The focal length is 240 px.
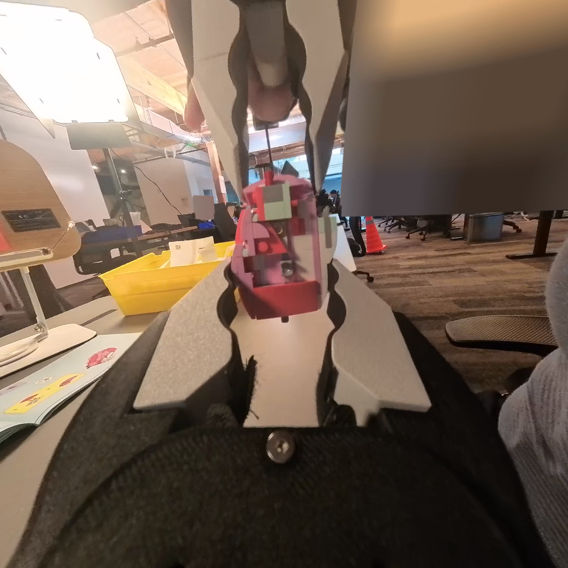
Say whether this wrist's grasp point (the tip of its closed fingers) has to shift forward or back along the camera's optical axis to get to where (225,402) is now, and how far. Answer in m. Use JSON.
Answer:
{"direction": "back", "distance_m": 0.078}

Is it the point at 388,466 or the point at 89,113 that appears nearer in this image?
the point at 388,466

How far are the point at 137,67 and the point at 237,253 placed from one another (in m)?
5.60

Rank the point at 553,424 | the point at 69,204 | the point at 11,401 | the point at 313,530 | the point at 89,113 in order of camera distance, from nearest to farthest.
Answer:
the point at 313,530 → the point at 553,424 → the point at 11,401 → the point at 89,113 → the point at 69,204

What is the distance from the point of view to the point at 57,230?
469 mm

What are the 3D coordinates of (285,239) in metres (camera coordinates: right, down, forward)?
(0.001, -0.023, 0.121)

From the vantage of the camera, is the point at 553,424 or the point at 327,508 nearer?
the point at 327,508

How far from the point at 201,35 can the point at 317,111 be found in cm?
7.0

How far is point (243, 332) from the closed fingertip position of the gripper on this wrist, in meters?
0.26

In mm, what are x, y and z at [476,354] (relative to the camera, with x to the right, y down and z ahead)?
(1005, 367, 1246)

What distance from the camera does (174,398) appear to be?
0.06 metres

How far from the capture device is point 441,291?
202.9 cm

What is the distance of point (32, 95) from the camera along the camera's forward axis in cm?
64.2

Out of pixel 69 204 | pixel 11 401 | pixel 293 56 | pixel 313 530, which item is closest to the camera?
pixel 313 530

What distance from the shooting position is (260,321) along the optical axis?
41.7cm

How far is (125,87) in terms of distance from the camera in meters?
0.67

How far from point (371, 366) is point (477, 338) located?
0.45 m

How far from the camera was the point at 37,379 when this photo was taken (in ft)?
1.08

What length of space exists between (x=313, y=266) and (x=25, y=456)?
31.1cm

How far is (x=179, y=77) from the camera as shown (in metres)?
4.45

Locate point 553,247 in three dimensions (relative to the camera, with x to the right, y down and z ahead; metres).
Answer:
(3.044, -0.409, 2.687)

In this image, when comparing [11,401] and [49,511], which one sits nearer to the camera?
[49,511]

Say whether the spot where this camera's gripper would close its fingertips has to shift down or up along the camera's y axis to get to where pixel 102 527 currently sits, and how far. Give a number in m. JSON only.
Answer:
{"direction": "down", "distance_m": 0.056}

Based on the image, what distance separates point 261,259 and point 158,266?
0.67 metres

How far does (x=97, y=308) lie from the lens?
0.64 metres

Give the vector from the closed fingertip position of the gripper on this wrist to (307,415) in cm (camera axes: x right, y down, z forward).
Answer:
(2.1, 13.5, 6.5)

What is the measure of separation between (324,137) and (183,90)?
21.399ft
